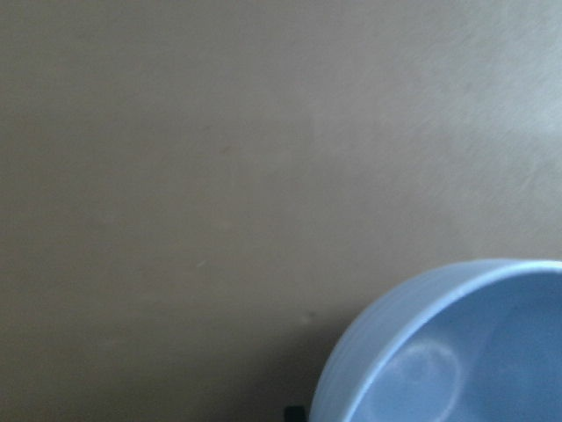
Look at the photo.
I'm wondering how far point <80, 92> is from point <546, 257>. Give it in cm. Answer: 20.3 cm
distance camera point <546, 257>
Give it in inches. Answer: 7.3 in
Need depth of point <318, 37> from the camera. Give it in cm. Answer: 14.8 cm
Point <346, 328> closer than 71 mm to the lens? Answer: nope
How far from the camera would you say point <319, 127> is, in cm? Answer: 15.3 cm
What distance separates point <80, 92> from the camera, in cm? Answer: 13.3 cm
